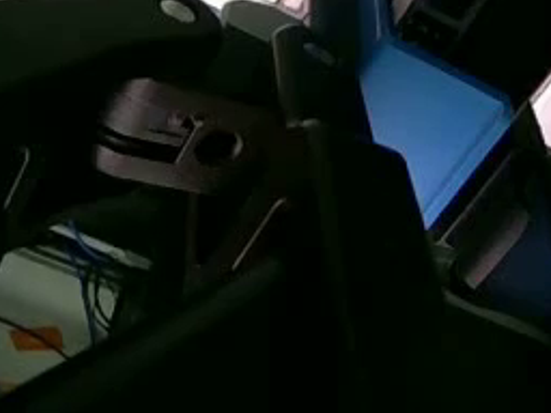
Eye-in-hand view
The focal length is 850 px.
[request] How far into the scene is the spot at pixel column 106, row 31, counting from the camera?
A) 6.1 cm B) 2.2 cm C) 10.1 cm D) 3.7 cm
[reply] C
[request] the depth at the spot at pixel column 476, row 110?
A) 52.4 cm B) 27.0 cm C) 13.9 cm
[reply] C
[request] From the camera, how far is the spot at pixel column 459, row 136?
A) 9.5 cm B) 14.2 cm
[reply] B
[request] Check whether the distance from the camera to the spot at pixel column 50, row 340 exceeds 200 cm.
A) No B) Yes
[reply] A
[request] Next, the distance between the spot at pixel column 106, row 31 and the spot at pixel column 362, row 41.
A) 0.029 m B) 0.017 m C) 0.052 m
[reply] C
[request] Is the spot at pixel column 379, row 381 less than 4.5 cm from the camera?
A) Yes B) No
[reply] B
